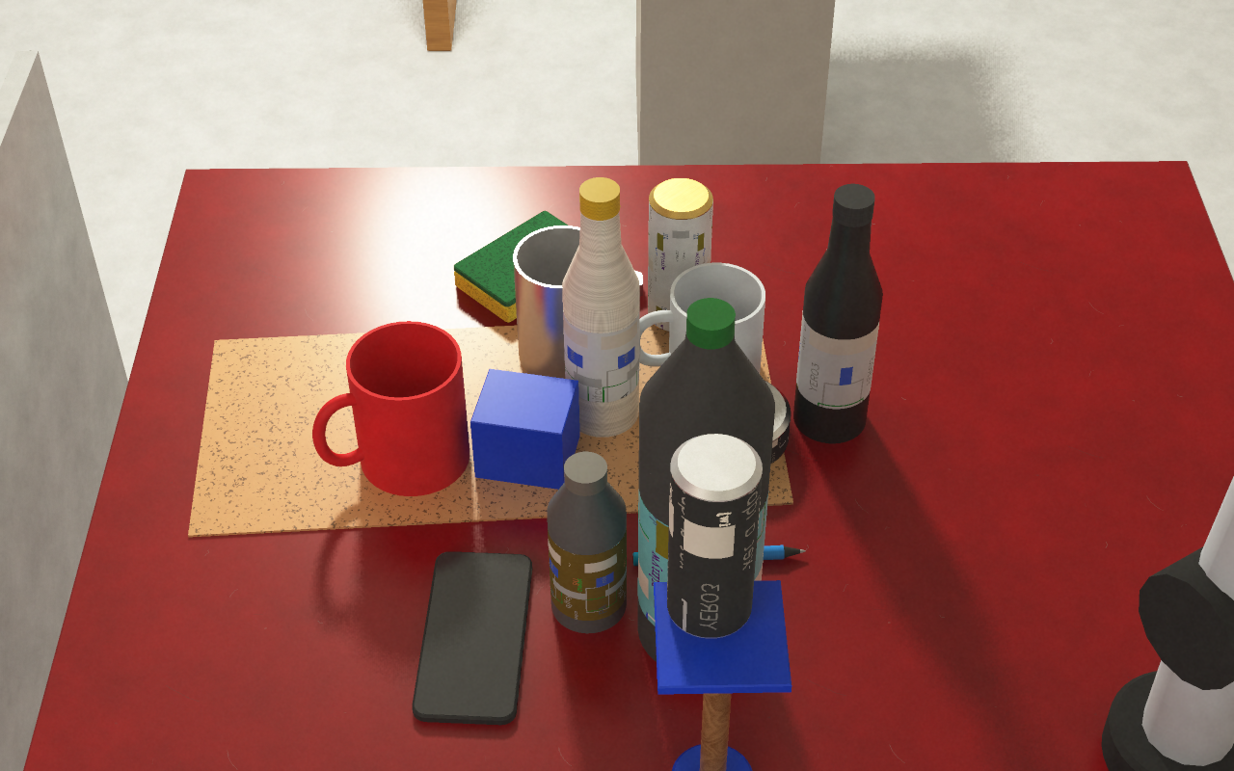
### Find the distance between point (551, 279) and the camera.
1.52m.

### Looking at this photo, what's the depth of point (662, 253)?
1.48m.

### Find the depth of the block located at (524, 428).
1.37m.

### How far is the bottle located at (603, 316) from where the picture was taken?
1.36m.

